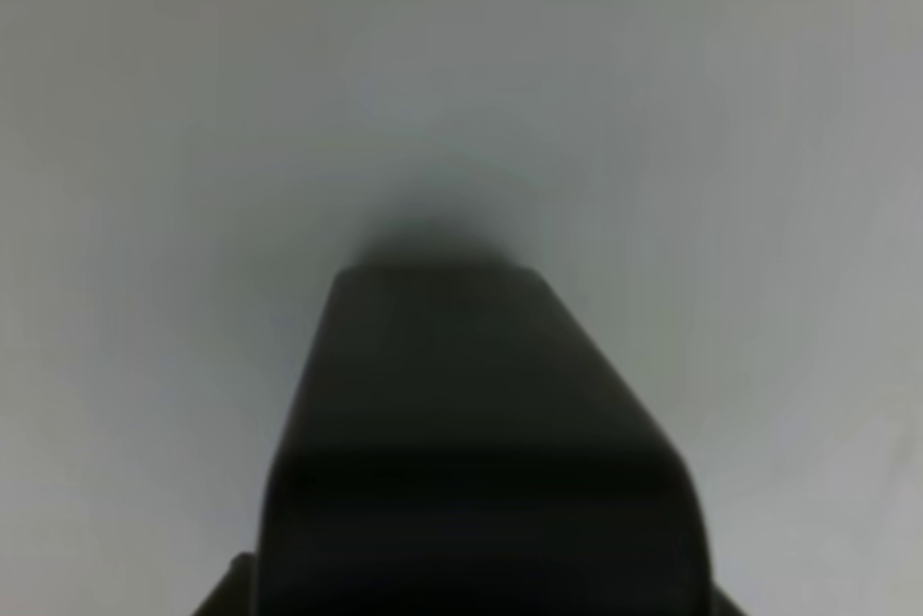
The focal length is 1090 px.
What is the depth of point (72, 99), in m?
0.159
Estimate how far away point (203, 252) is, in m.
0.165
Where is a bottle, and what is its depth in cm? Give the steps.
Location: (482, 501)
Endpoints: (266, 501), (695, 501)
Size in pixels = 695 − 266 = 429 px
Real size ≈ 3.3 cm
Depth = focal length × real size ÷ size in pixels = 1090 × 3.3 ÷ 429 = 8.4 cm
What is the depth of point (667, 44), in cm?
16.0
